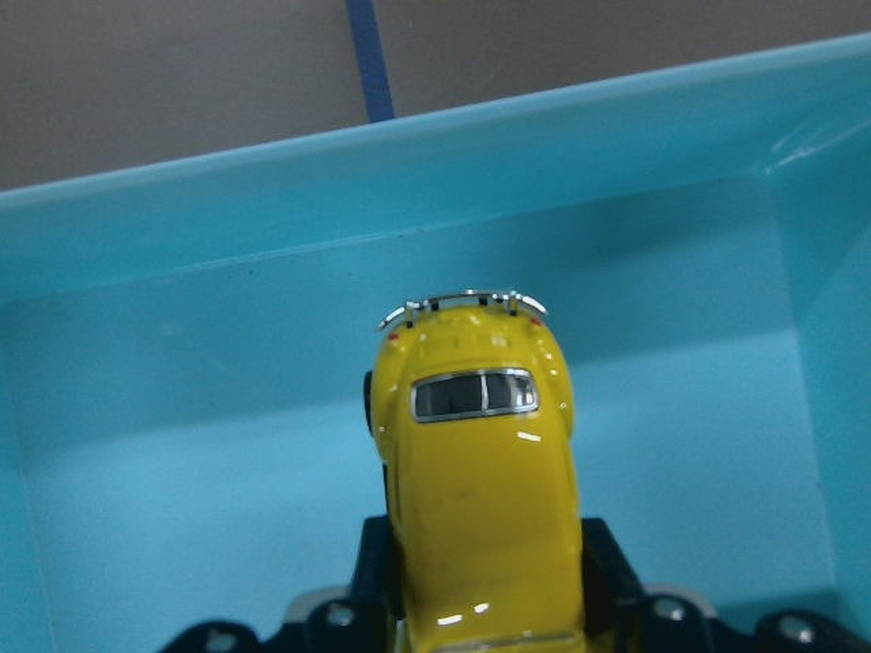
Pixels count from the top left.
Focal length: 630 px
Fingertips to the car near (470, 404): how far (centimeters)? A rough figure will do. 5 centimeters away.
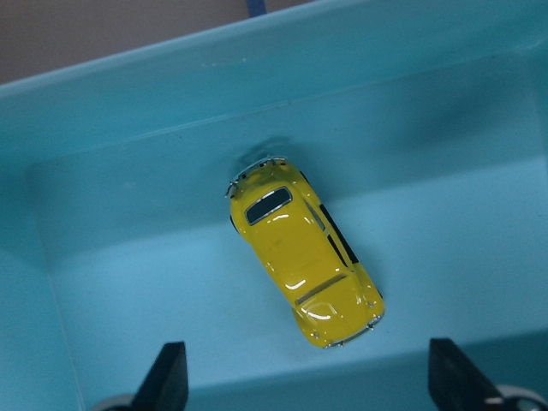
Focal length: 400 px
Fingertips to the car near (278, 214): how far (centimeters)? A rough figure will do. 7 centimeters away.
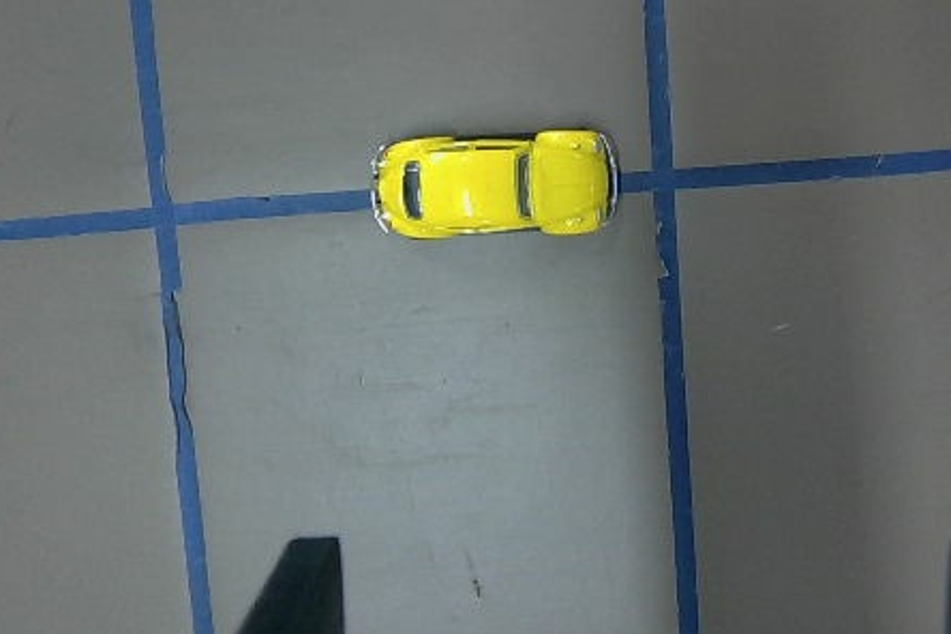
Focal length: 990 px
Fingertips to the car: how far (centimeters)? A rough figure will do. 29 centimeters away.
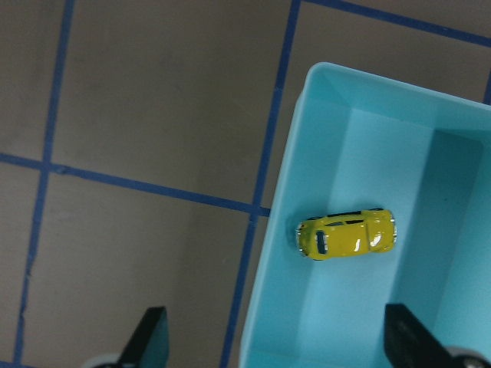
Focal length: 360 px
Fingertips to the car: how far (centimeters)? A rough figure will do. 24 centimeters away.
